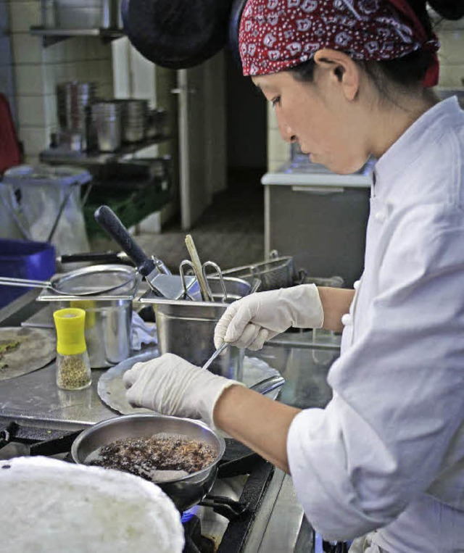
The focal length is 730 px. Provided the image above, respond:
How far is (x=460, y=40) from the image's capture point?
4.19m

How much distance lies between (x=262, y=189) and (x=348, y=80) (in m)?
7.80

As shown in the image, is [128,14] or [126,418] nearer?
[126,418]

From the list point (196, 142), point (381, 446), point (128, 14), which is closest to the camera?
point (381, 446)

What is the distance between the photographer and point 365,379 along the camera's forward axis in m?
0.93

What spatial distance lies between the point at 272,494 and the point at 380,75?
744mm

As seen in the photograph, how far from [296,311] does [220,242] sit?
521 centimetres

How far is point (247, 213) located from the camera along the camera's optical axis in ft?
25.6

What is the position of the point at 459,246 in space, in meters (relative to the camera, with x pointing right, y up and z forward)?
(0.28, 0.04, 0.91)

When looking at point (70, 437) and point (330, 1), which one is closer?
point (330, 1)

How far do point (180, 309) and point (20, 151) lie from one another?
13.1 ft

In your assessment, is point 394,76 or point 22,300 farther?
point 22,300

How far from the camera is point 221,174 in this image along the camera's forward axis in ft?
29.0

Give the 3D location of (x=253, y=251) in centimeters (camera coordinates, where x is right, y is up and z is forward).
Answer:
(19, 22, 643)

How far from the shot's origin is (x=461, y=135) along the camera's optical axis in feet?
3.28

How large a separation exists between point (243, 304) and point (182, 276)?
0.22 m

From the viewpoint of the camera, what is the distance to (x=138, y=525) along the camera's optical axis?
3.43 feet

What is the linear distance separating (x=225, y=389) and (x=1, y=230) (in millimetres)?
3613

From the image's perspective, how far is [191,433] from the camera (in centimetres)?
133

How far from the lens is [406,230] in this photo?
0.94 m

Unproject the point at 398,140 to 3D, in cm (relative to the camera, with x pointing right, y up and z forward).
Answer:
(24, 19, 103)

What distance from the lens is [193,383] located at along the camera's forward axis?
1178 mm

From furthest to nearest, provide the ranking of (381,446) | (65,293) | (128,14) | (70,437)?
(128,14) > (65,293) > (70,437) > (381,446)
